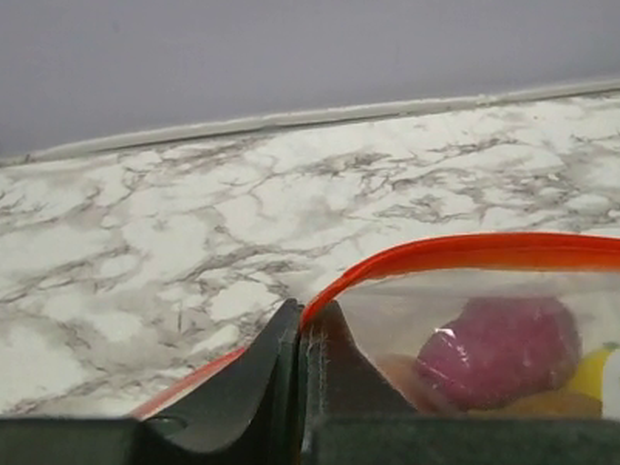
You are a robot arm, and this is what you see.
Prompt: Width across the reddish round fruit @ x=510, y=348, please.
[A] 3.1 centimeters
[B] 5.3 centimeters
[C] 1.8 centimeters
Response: [A]

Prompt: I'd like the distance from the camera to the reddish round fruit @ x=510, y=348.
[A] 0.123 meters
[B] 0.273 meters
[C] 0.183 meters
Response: [C]

